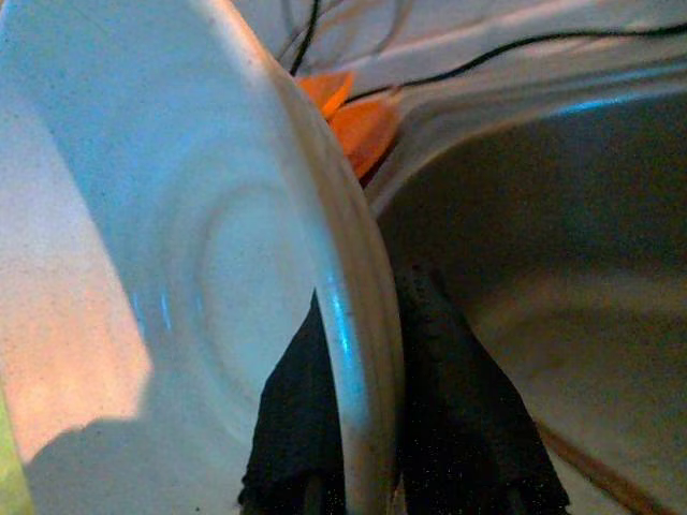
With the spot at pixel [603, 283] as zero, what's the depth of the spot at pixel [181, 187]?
Around -22.7 centimetres, I think.
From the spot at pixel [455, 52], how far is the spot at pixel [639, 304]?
It comes to 26.9 centimetres.
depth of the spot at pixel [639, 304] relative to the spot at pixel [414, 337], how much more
Something like 27.4 centimetres.
